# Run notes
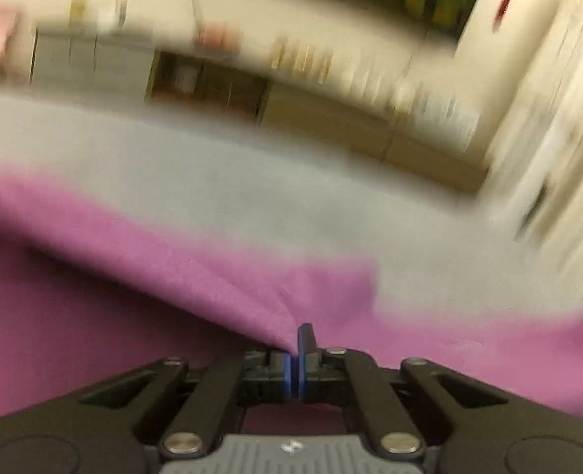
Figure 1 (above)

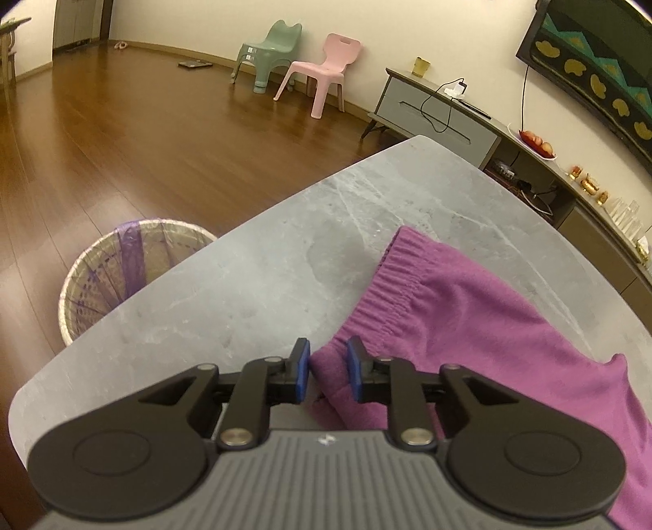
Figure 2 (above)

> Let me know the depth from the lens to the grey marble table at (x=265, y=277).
0.20 m
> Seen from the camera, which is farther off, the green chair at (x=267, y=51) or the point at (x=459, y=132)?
the green chair at (x=267, y=51)
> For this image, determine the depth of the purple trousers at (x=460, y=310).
0.17 m
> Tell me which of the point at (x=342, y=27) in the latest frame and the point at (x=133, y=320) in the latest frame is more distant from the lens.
the point at (x=342, y=27) in the latest frame
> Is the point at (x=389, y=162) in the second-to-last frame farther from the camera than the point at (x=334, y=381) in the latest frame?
yep
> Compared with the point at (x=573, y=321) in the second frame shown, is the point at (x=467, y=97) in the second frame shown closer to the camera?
nope
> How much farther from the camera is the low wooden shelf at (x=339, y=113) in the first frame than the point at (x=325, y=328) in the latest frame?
1.28 m
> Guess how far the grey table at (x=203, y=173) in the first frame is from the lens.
0.43 m
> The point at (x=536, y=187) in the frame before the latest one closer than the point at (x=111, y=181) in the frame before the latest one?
nope
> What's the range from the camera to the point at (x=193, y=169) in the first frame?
0.43 m
